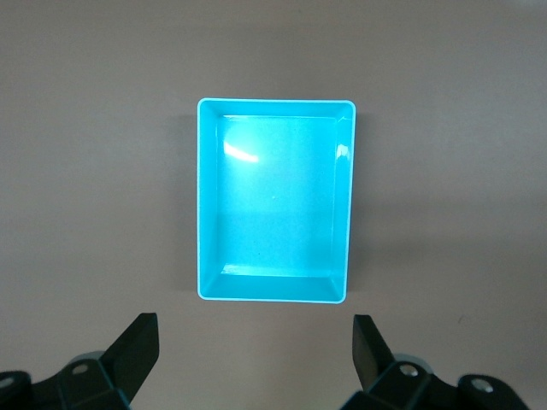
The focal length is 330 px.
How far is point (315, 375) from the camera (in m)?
0.663
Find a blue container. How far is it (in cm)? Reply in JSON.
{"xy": [276, 157], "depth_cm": 61.2}
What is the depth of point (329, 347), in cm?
65.5
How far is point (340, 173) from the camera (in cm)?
57.8
